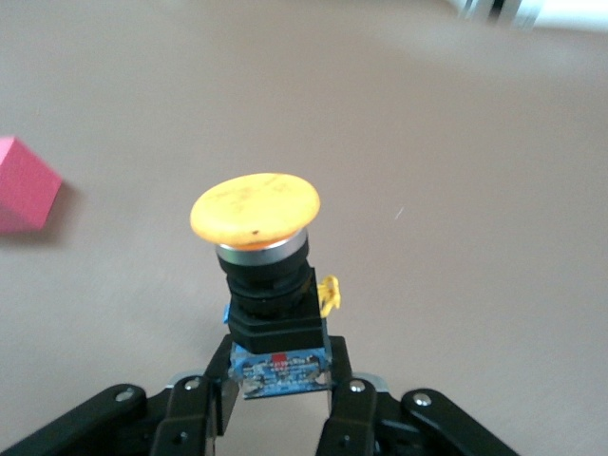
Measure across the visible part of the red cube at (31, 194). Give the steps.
Real span ≈ 7.1 cm
Edges: (31, 150), (31, 231)
Span in the image = 231 - 150 = 81 px
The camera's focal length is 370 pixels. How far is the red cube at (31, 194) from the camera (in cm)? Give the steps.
Depth = focal length * real span / span in the image = 370 * 7.1 / 81 = 32.4 cm
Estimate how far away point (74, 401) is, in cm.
25.2
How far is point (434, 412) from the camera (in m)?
0.10
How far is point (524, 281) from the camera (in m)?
0.25
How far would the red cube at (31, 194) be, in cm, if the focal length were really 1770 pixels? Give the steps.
Depth = focal length * real span / span in the image = 1770 * 7.1 / 81 = 155.1 cm
